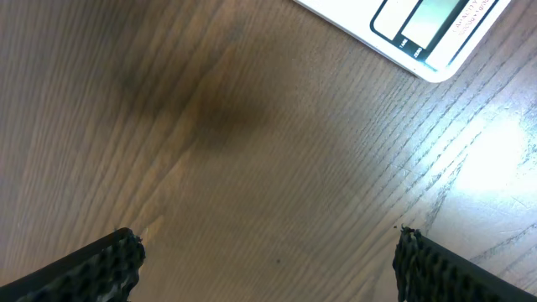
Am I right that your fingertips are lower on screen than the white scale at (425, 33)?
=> yes
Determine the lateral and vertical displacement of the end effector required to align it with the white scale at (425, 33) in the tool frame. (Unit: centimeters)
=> right by 9.3, up by 6.5
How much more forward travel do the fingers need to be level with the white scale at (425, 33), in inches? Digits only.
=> 4.1
